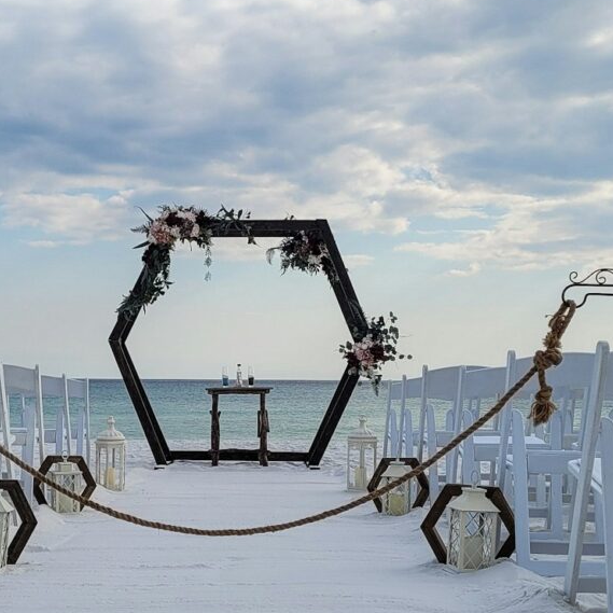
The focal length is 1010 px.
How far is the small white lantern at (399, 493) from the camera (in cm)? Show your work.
Edges: (397, 459), (397, 515)
True size ≈ 33.5 cm
Apparent size = 515 - 459 = 56 px
Depth = focal length * true size / apparent size = 1010 * 33.5 / 56 = 604.2 cm
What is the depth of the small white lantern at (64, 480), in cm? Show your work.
Edges: (67, 460), (67, 514)
True size ≈ 32.3 cm
Apparent size = 514 - 460 = 54 px
Depth = focal length * true size / apparent size = 1010 * 32.3 / 54 = 604.1 cm
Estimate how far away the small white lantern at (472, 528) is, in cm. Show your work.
Edges: (473, 486), (472, 569)
True size ≈ 33.1 cm
Apparent size = sqrt((473 - 472)^2 + (569 - 486)^2) = 83 px
Depth = focal length * true size / apparent size = 1010 * 33.1 / 83 = 402.8 cm
